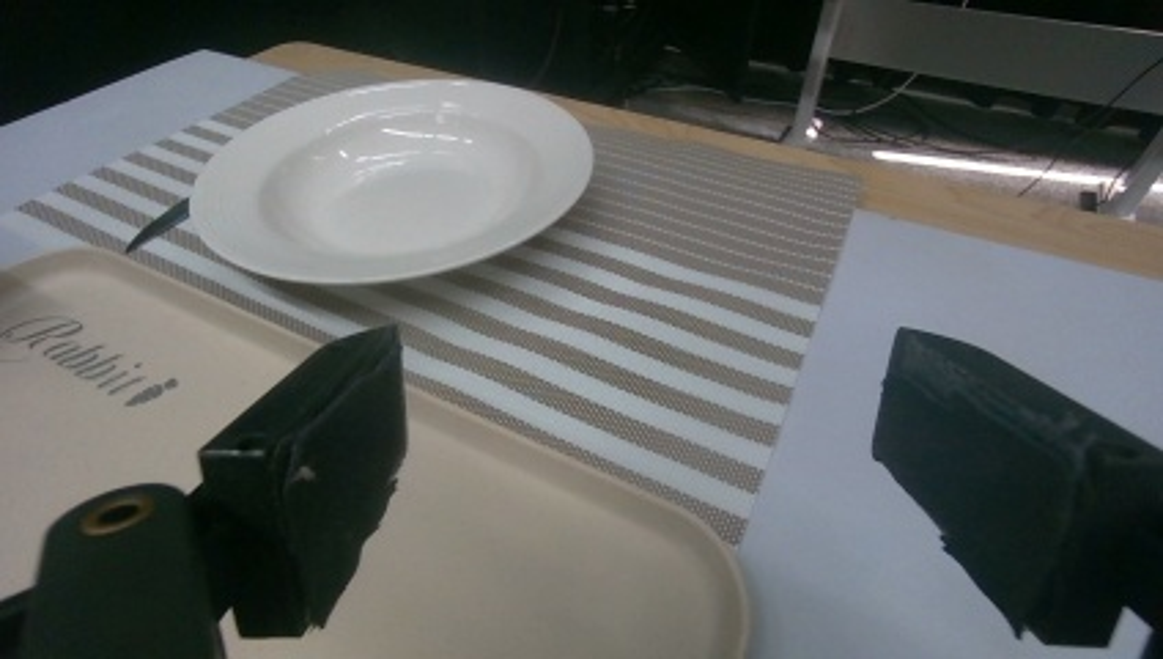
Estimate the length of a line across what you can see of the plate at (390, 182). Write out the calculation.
True size ≈ 20.6 cm
Edge pixels: (192, 210), (591, 153)
Size in pixels = sqrt((591 - 192)^2 + (210 - 153)^2) = 403 px
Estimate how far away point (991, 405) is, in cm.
7.0
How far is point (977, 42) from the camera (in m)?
1.315
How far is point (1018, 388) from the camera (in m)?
0.071
